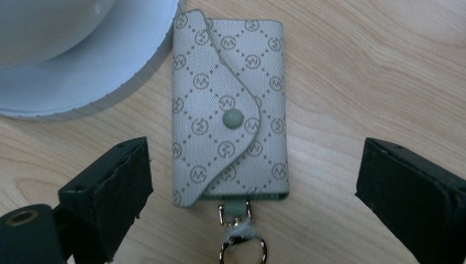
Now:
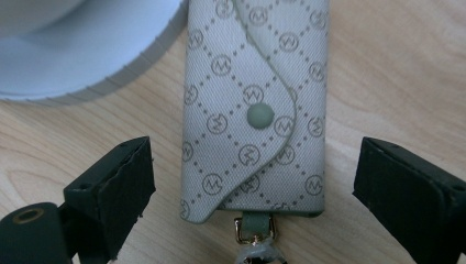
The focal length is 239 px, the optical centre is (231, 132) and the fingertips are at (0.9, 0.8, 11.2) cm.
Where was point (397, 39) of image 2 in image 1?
[338, 56]
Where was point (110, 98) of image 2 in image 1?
[108, 112]
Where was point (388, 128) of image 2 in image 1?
[337, 125]
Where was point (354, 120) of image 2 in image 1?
[310, 120]
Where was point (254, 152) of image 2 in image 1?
[230, 147]
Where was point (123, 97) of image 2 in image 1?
[119, 111]
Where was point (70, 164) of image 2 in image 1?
[74, 170]
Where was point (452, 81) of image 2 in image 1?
[380, 87]
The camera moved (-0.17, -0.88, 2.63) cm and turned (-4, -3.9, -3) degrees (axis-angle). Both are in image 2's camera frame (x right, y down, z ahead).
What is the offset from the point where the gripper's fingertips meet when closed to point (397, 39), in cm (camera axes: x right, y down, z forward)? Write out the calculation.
In image 1: (338, 56)
Lens distortion: small
Corrected for the turn = (338, 56) rotated by (4, 3.9, 3) degrees = (366, 41)
Disparity in x = 366 − 397 = -31 px
Pixels from centre = 366 − 231 = 135 px
Depth = (focal length × move right − pixels from centre × move ahead) / disparity = (239 × (-0.17) − 135 × 2.63) / (-31) = (-40.63 − 355.05) / (-31) = -395.68 / (-31) = 12.8 cm
Right of the camera = (x − centre x) × depth / focal length = (397 − 231) × 12.8 / 239 = 8.9 cm
Down from the camera = (y − centre y) × depth / focal length = (39 − 132) × 12.8 / 239 = -5.0 cm
Offset = (right, down, depth) − fingertips = (8.9, -5.0, 12.8) − (0.9, 0.8, 11.2) = (8.0, -5.8, 1.6) cm
Between the fingers? no
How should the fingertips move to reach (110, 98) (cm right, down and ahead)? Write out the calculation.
In image 1: (108, 112)
Lens distortion: small
Corrected for the turn = (108, 112) rotated by (4, 3.9, 3) degrees = (129, 90)
Disparity in x = 129 − 110 = 19 px
Pixels from centre = 129 − 231 = -102 px
Depth = (focal length × move right − pixels from centre × move ahead) / disparity = (239 × (-0.17) − (-102) × 2.63) / 19 = (-40.63 − (-268.26)) / 19 = 227.63 / 19 = 12.0 cm
Right of the camera = (x − centre x) × depth / focal length = (110 − 231) × 12.0 / 239 = -6.1 cm
Down from the camera = (y − centre y) × depth / focal length = (98 − 132) × 12.0 / 239 = -1.7 cm
Offset = (right, down, depth) − fingertips = (-6.1, -1.7, 12.0) − (0.9, 0.8, 11.2) = (-7.0, -2.5, 0.8) cm
Between the fingers? no
